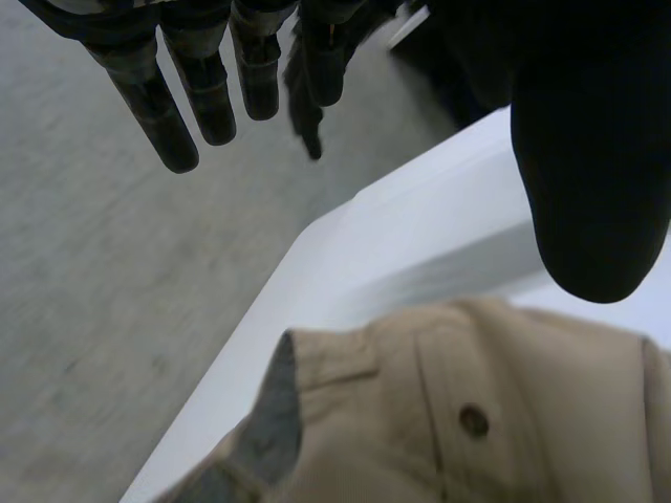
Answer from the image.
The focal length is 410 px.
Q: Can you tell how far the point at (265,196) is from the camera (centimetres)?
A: Roughly 90.9 cm.
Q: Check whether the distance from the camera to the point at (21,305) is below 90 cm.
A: Yes.
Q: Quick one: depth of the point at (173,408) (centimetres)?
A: Roughly 63.7 cm.
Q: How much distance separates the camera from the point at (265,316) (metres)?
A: Roughly 0.684 m.
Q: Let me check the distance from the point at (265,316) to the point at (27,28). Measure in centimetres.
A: Roughly 61.3 cm.
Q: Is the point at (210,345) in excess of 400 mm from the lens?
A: Yes.
